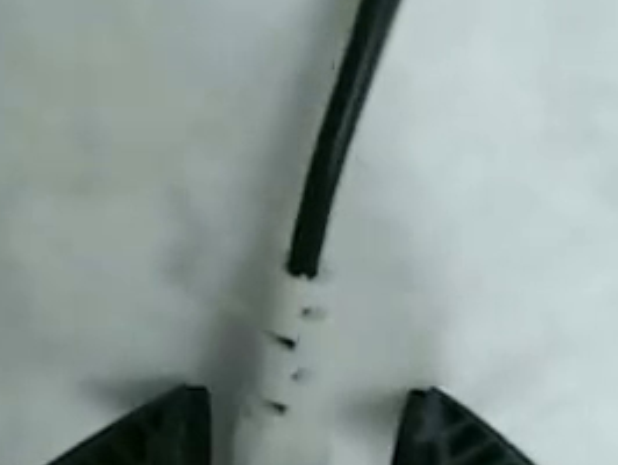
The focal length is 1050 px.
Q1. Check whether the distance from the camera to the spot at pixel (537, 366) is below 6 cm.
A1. Nope.

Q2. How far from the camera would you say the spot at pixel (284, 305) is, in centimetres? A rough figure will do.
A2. Roughly 12 cm from the viewpoint.

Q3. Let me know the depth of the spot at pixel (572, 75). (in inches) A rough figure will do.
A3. I'd estimate 4 in.

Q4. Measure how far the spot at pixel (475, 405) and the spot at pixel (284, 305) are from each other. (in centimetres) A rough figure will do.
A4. approx 3 cm

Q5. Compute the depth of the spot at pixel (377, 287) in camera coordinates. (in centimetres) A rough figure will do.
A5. Roughly 12 cm from the viewpoint.

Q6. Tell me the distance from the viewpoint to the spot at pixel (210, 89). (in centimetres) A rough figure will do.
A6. Somewhere near 11 cm.

